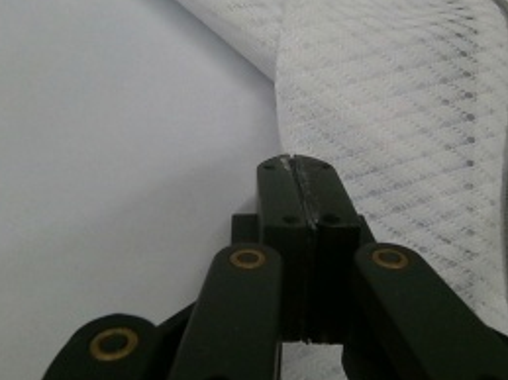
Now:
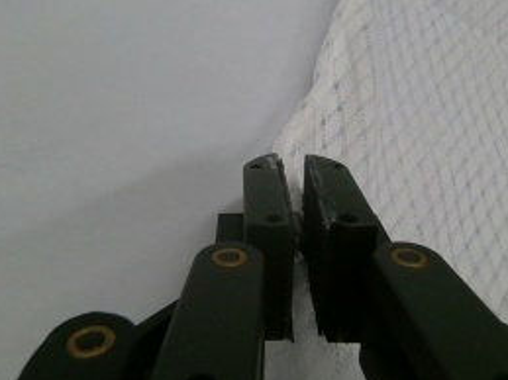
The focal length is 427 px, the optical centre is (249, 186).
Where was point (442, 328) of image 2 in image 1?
on the gripper
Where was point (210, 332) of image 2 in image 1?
on the gripper
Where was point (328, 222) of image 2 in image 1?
on the gripper
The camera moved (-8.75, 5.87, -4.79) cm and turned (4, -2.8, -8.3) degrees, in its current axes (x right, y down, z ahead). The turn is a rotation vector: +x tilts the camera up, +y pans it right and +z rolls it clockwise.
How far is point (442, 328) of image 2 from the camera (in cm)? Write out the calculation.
In image 1: it moves with the camera, so can't triangulate
Estimated depth ~ 5.5 cm
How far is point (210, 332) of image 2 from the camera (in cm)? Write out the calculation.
In image 1: it moves with the camera, so can't triangulate
Estimated depth ~ 5.6 cm
